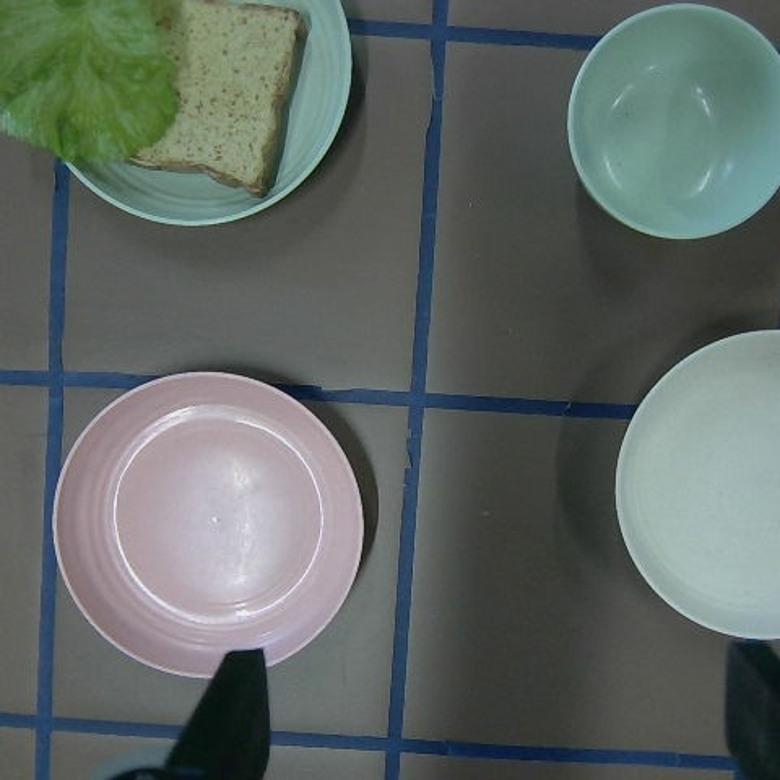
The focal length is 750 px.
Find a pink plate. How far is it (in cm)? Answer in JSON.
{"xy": [207, 520], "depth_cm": 50.9}
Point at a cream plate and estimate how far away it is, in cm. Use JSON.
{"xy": [771, 483], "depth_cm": 50.0}
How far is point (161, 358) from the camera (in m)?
0.504
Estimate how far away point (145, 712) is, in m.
0.520
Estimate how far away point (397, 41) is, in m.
0.490
